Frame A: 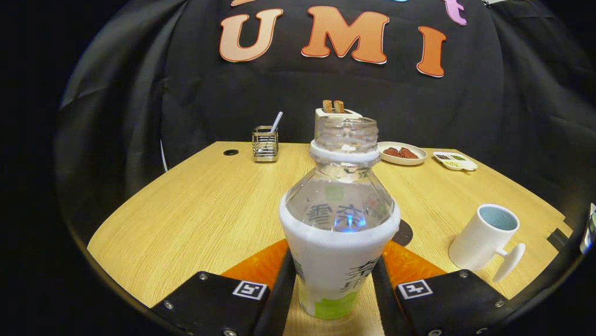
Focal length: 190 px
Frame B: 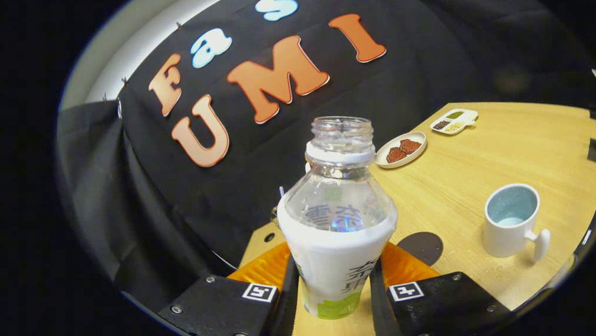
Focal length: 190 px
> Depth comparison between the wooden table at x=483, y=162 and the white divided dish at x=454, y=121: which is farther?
The white divided dish.
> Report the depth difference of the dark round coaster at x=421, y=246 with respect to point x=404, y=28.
-12.6 inches.
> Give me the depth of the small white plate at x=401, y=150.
23.4 inches.
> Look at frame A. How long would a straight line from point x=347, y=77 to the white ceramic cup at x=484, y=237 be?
29.1 inches.
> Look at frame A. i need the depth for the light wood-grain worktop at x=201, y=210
13.9 inches.
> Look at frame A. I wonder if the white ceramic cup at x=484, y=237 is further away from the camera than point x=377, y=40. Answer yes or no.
No.
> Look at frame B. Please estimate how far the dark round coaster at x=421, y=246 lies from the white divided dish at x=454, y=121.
21.4 inches.
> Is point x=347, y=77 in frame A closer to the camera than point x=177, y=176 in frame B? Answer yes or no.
Yes.
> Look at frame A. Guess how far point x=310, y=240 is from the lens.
3.3 inches.
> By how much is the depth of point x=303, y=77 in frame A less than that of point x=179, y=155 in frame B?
5.9 inches.
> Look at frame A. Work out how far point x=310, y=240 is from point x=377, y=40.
33.9 inches.
